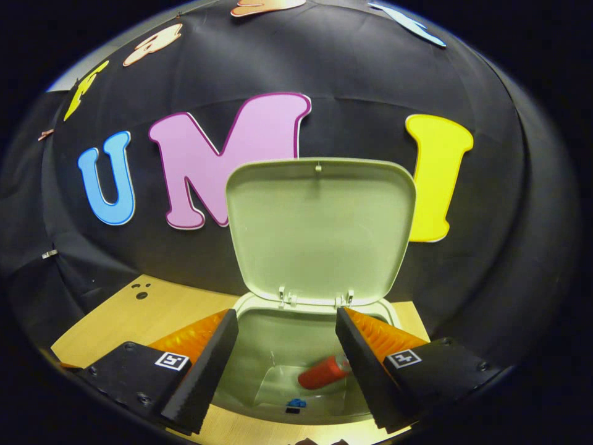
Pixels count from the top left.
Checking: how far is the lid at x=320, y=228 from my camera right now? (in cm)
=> Depth: 20.8 centimeters.
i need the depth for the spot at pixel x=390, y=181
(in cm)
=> The depth is 16.6 centimeters.
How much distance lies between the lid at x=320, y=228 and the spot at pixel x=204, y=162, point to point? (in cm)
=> It comes to 29.4 centimeters.
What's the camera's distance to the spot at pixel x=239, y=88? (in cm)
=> It's 27.9 centimeters away.
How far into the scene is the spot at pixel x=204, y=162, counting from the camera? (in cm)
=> I'd say 35.3 centimeters.
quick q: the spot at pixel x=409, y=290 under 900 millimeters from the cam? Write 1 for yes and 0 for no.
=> 1
